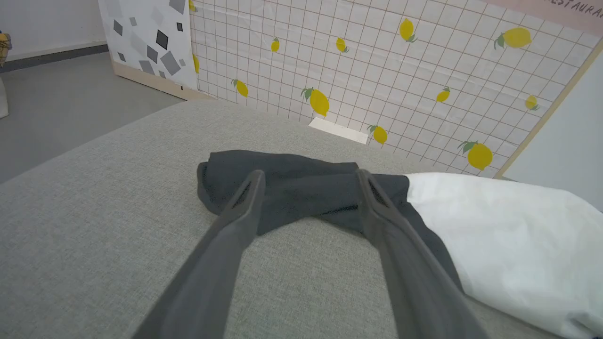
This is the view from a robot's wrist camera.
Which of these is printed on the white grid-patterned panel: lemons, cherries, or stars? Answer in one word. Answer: Lemons
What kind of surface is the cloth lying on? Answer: The cloth is lying on a flat, speckled grey surface.
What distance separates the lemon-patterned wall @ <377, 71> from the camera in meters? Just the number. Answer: 0.775
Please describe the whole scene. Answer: A dark piece of fabric lies on a speckled grey surface, with a white piece of fabric beside it on the right. Behind them stands a white panel with a grid pattern and yellow lemons, next to a section with grey and black diamond shapes. Two grey gripper fingers reach in from the bottom of the view.
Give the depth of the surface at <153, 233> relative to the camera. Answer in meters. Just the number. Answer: 0.192
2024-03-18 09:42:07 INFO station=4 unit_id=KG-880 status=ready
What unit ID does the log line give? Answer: The unit ID is KG-880.
